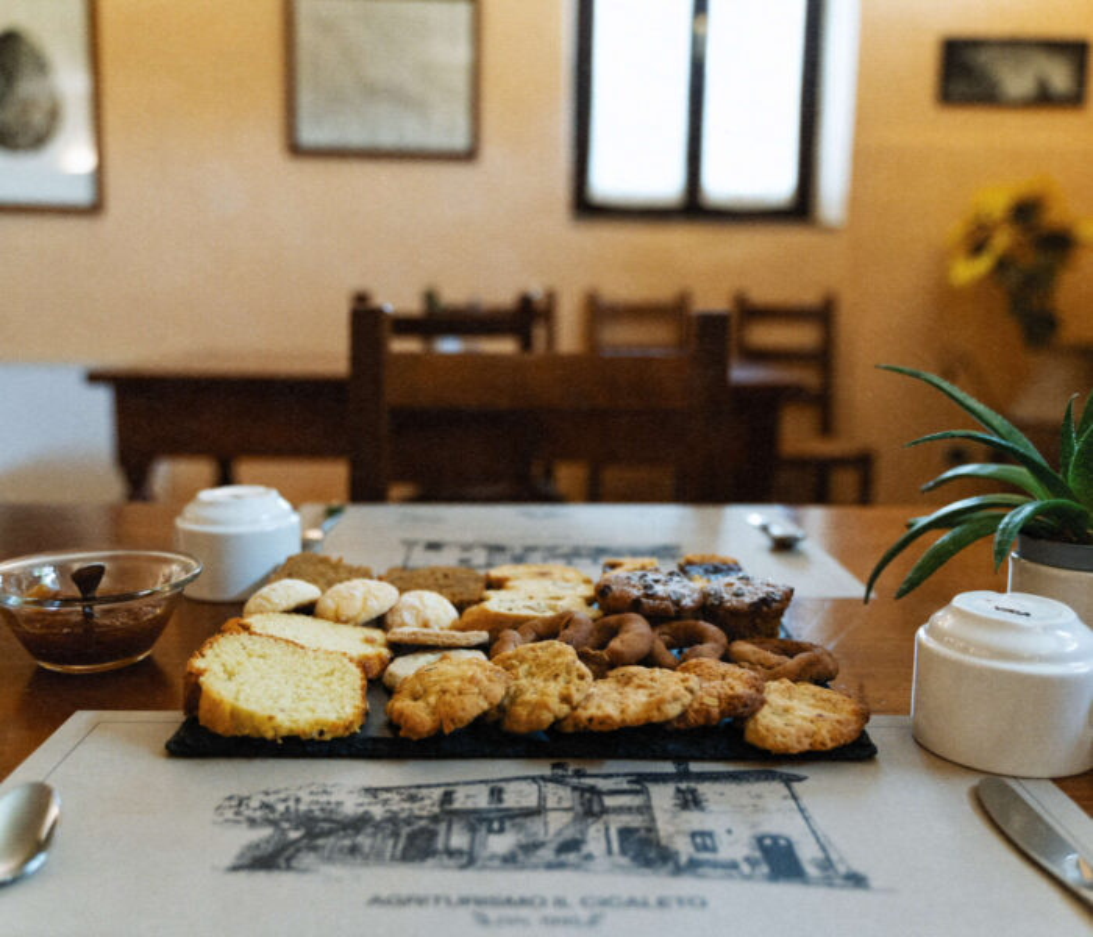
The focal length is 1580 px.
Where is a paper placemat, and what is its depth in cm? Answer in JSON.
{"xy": [573, 537], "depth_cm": 102.7}
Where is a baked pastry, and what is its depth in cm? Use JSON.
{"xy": [274, 689], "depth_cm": 68.1}
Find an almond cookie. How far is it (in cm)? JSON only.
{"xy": [633, 700], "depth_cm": 66.2}
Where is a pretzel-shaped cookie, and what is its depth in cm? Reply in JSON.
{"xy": [784, 659], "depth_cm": 72.1}
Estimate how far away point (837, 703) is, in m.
0.676
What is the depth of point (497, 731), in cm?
66.1
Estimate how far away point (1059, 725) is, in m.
0.637
